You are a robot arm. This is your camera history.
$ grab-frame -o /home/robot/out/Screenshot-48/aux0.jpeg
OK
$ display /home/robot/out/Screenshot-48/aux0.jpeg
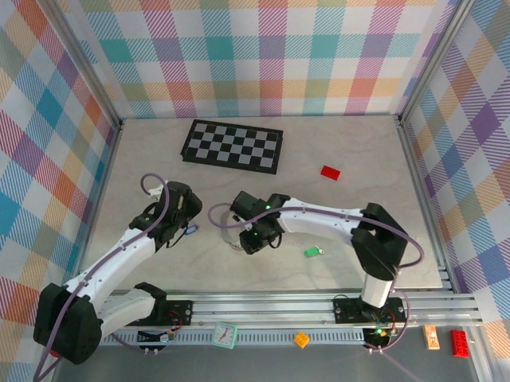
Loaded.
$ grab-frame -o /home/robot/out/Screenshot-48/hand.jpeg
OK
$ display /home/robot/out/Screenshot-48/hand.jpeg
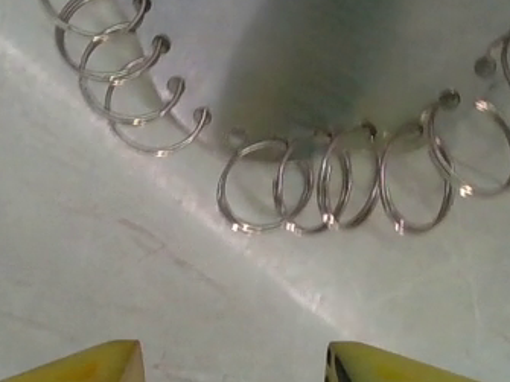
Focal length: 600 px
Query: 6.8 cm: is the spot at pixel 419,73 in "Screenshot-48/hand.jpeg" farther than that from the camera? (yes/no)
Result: Yes
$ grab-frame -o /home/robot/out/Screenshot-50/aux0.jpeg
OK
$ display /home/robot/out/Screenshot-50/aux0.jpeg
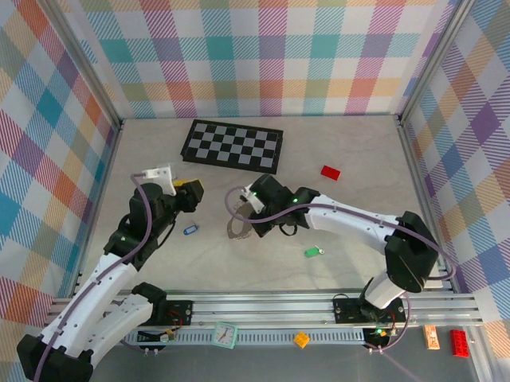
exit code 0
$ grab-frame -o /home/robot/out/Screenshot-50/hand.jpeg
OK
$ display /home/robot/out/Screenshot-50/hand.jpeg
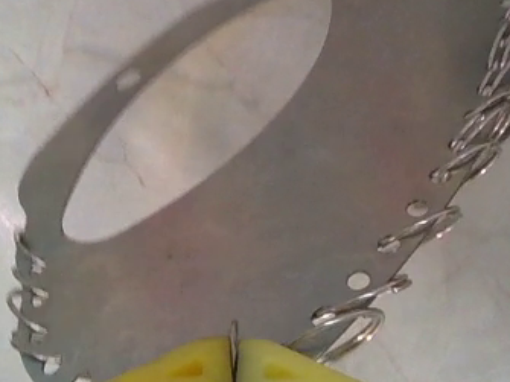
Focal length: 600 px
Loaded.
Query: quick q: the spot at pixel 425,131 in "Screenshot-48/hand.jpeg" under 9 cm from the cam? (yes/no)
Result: No
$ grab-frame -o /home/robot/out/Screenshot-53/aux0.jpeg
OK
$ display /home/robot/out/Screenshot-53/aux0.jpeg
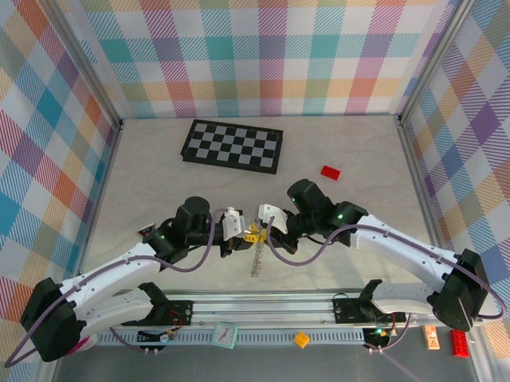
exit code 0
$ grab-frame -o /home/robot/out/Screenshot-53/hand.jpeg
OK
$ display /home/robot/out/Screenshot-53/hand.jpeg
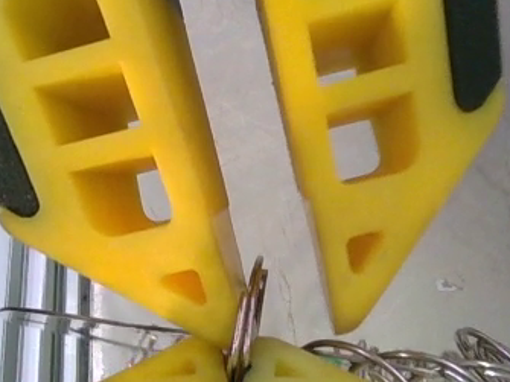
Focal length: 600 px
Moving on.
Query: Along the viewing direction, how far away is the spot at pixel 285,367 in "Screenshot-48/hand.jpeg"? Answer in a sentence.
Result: The spot at pixel 285,367 in "Screenshot-48/hand.jpeg" is at a depth of 16.1 cm.
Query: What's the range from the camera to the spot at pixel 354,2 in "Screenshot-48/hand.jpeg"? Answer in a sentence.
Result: The spot at pixel 354,2 in "Screenshot-48/hand.jpeg" sits 12.7 cm from the camera.
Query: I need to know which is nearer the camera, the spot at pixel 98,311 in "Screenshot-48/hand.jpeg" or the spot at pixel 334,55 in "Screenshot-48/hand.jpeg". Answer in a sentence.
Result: Of the two, the spot at pixel 98,311 in "Screenshot-48/hand.jpeg" and the spot at pixel 334,55 in "Screenshot-48/hand.jpeg", the one nearest the camera is the spot at pixel 334,55 in "Screenshot-48/hand.jpeg".
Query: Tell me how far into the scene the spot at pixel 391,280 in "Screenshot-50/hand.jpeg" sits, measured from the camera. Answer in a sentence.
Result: The estimated depth of the spot at pixel 391,280 in "Screenshot-50/hand.jpeg" from the camera is 20.4 cm.
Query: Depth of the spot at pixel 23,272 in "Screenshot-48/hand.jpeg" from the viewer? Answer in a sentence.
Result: The spot at pixel 23,272 in "Screenshot-48/hand.jpeg" appears at a camera distance of 16.2 cm.
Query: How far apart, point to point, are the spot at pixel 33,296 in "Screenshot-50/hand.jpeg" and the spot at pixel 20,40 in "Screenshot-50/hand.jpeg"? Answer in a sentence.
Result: The distance from the spot at pixel 33,296 in "Screenshot-50/hand.jpeg" to the spot at pixel 20,40 in "Screenshot-50/hand.jpeg" is 9.6 cm.
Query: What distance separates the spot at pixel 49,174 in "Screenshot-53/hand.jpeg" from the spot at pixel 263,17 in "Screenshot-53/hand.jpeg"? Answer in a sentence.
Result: The distance from the spot at pixel 49,174 in "Screenshot-53/hand.jpeg" to the spot at pixel 263,17 in "Screenshot-53/hand.jpeg" is 3.3 cm.
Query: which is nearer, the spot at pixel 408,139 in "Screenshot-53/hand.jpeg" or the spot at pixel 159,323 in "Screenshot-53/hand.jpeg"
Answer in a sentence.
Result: Between the spot at pixel 159,323 in "Screenshot-53/hand.jpeg" and the spot at pixel 408,139 in "Screenshot-53/hand.jpeg", the nearer to the camera turns out to be the spot at pixel 408,139 in "Screenshot-53/hand.jpeg".
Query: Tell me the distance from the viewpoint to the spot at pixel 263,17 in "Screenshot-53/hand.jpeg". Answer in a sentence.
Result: The camera sees the spot at pixel 263,17 in "Screenshot-53/hand.jpeg" at a depth of 7.1 cm.
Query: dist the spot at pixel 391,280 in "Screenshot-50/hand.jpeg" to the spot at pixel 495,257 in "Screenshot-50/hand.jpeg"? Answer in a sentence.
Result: The vector from the spot at pixel 391,280 in "Screenshot-50/hand.jpeg" to the spot at pixel 495,257 in "Screenshot-50/hand.jpeg" has a length of 3.4 cm.
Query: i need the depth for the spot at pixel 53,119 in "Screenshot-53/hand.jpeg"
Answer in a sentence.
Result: In camera coordinates, the spot at pixel 53,119 in "Screenshot-53/hand.jpeg" has a depth of 7.2 cm.
